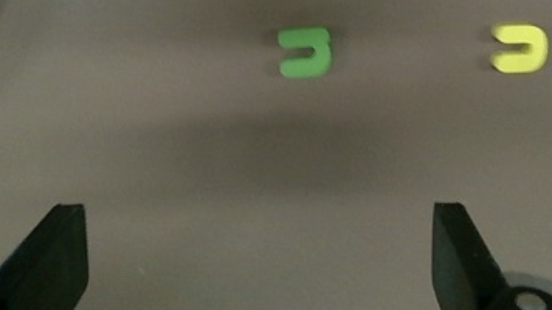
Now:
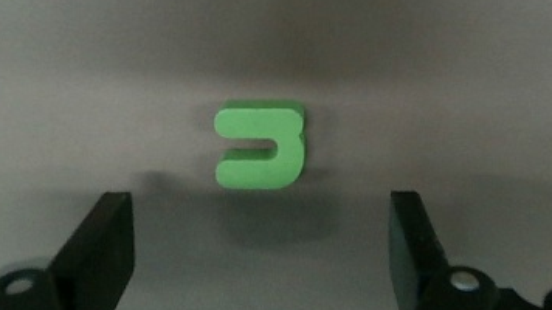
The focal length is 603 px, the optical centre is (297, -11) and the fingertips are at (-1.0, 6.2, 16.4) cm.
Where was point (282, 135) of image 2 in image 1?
[317, 44]
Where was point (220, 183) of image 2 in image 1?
[283, 74]
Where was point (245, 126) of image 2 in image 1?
[295, 39]
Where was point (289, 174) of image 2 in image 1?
[323, 67]
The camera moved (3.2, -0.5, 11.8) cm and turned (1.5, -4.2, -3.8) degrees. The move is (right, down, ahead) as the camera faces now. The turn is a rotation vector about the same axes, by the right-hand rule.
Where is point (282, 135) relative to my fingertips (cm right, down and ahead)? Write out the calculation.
Same point in image 1: (317, 44)
Lens distortion: small
Corrected for the turn = (317, 44) rotated by (-1.5, 4.2, 3.8) degrees = (357, 63)
Disparity in x = 357 - 282 = 75 px
Pixels from centre = 357 - 297 = 60 px
Depth = (focal length · move right - pixels from centre · move ahead) / disparity = (603 · 3.2 - 60 · 11.8) / 75 = (1929.6 - 708) / 75 = 1221.6 / 75 = 16.3 cm
Right of the camera = (x - centre x) · depth / focal length = (282 - 297) · 16.3 / 603 = -0.4 cm
Down from the camera = (y - centre y) · depth / focal length = (135 - (-11)) · 16.3 / 603 = 3.9 cm
From the fingertips = (right, down, depth) - fingertips = (-0.4, 3.9, 16.3) - (-1.0, 6.2, 16.4) = (0.6, -2.3, -0.1) cm
Between the fingers? no
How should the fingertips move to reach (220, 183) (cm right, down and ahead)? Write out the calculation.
Same point in image 1: (283, 74)
Lens distortion: small
Corrected for the turn = (283, 74) rotated by (-1.5, 4.2, 3.8) degrees = (321, 91)
Disparity in x = 321 - 220 = 101 px
Pixels from centre = 321 - 297 = 24 px
Depth = (focal length · move right - pixels from centre · move ahead) / disparity = (603 · 3.2 - 24 · 11.8) / 101 = (1929.6 - 283.2) / 101 = 1646.4 / 101 = 16.3 cm
Right of the camera = (x - centre x) · depth / focal length = (220 - 297) · 16.3 / 603 = -2.1 cm
Down from the camera = (y - centre y) · depth / focal length = (183 - (-11)) · 16.3 / 603 = 5.2 cm
From the fingertips = (right, down, depth) - fingertips = (-2.1, 5.2, 16.3) - (-1.0, 6.2, 16.4) = (-1.1, -1.0, -0.1) cm
Between the fingers? yes
